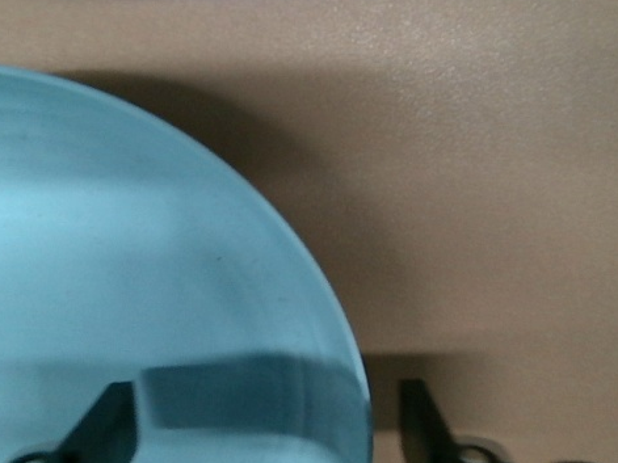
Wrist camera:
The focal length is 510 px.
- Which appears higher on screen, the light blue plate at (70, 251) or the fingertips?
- The light blue plate at (70, 251) is higher in the photo.
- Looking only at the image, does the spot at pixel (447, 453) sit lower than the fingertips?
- Yes.
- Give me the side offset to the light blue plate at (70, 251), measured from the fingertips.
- Something like 56mm left.
